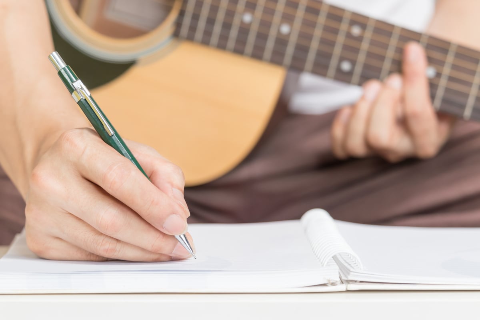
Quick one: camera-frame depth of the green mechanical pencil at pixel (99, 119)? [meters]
0.384 meters.
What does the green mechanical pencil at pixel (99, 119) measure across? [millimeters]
9 millimeters.
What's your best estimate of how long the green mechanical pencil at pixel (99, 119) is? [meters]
0.135 meters.
